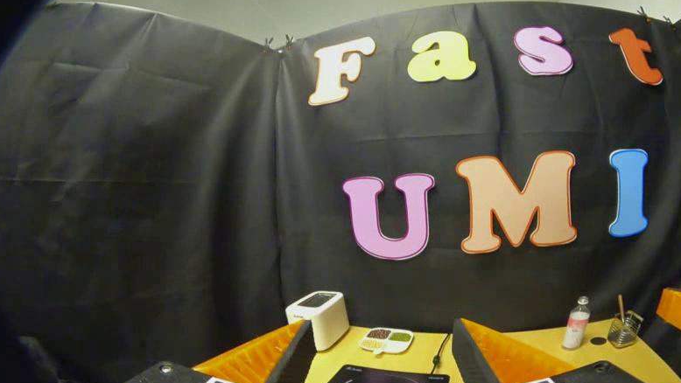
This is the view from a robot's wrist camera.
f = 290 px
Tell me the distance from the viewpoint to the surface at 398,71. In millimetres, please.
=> 878 mm
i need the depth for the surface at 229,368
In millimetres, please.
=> 90 mm
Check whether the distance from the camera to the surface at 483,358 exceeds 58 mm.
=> yes
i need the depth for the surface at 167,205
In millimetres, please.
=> 755 mm
